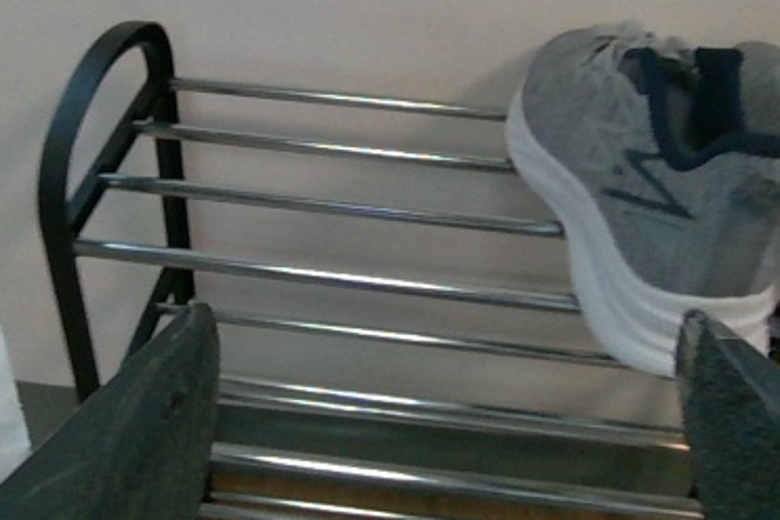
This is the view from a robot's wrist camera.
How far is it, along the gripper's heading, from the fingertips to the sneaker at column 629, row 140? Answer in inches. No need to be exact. ~10 inches
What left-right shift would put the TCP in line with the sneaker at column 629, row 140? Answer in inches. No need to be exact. right by 4 inches
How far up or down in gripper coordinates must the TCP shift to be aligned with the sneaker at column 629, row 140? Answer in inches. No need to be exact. down by 4 inches
